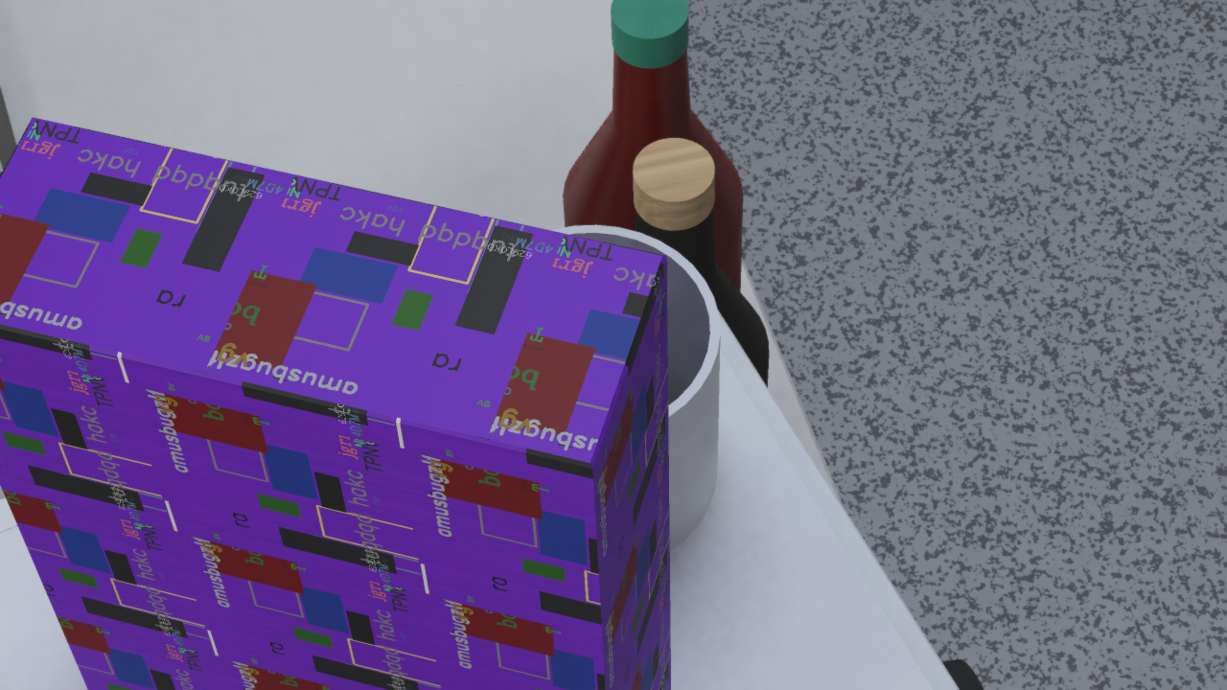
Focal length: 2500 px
Operator: Depth check: which is nearer the camera, point (x=44, y=476) or point (x=1147, y=688)?
Options: point (x=44, y=476) | point (x=1147, y=688)
Robot: point (x=44, y=476)
Operator: I'm wondering how far point (x=44, y=476) is from point (x=1147, y=688).
Options: 137.9cm | 217.4cm
Robot: 137.9cm
Operator: how far between point (x=600, y=374) and point (x=808, y=126)
Options: 109.2cm | 250.7cm | 165.5cm | 72.0cm
Robot: 165.5cm
Operator: For this image, determine the depth of point (x=808, y=126).
Options: 156.2cm | 111.5cm | 79.6cm | 218.7cm
Robot: 218.7cm
Operator: Depth of point (x=780, y=278) from the viewer?
Options: 454.8cm | 209.3cm
Robot: 209.3cm
Operator: Tell me the distance between the camera and point (x=600, y=374).
Options: 113.9cm | 55.4cm
Robot: 55.4cm
Operator: How far is point (x=780, y=278) to point (x=736, y=284)?
Options: 101.8cm | 307.7cm | 147.2cm | 212.8cm
Robot: 101.8cm
